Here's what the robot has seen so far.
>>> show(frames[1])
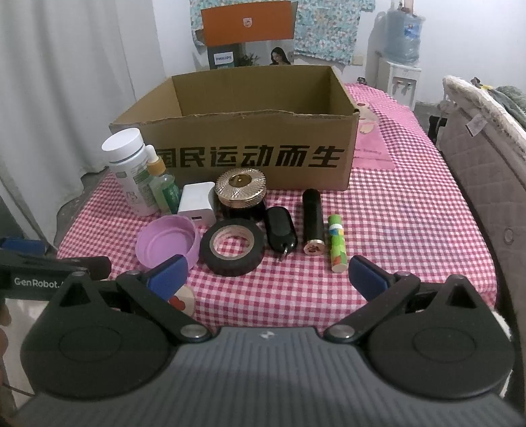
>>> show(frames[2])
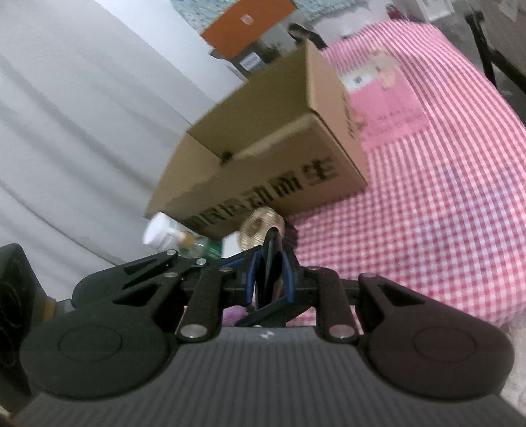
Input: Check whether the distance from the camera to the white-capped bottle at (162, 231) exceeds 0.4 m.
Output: No
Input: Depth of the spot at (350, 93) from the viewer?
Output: ~0.351 m
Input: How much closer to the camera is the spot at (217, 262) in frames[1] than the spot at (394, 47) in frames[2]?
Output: 0.084 m
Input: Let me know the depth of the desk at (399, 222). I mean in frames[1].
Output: ~0.267 m
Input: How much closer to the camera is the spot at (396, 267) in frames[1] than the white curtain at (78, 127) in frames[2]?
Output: 0.822 m
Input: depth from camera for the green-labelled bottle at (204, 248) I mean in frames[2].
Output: ~0.313 m
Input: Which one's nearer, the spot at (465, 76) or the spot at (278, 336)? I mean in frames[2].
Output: The spot at (278, 336)
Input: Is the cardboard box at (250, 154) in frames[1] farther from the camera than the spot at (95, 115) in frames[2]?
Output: No
